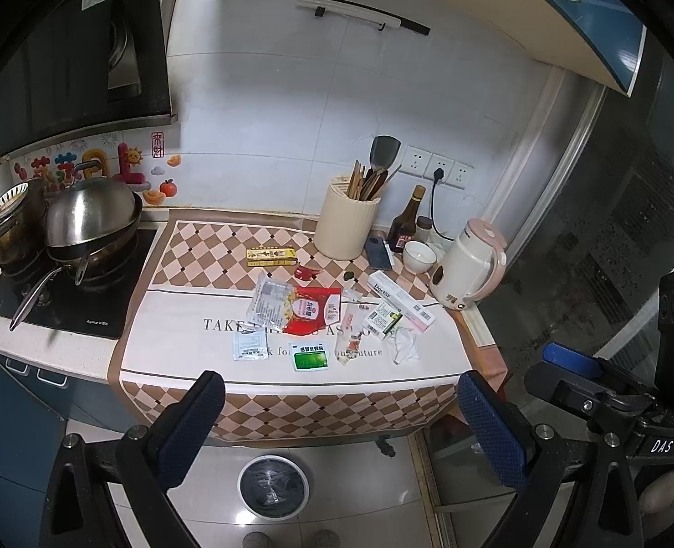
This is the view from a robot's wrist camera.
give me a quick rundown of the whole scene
It's a kitchen counter with a patterned cloth, scattered with packets, wrappers and small boxes. A utensil holder, a bottle, a bowl and a kettle sit toward the back right, and a wok with a metal lid is on the stove at left. There's a round bin on the tiled floor, and the gripper jaws show at the bottom corners.
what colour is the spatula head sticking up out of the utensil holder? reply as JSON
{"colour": "black"}
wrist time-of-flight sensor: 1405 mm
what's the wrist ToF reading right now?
1405 mm
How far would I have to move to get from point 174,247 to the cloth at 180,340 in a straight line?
0.314 m
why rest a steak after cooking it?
So the juices redistribute
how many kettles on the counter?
There is one kettle on the counter.
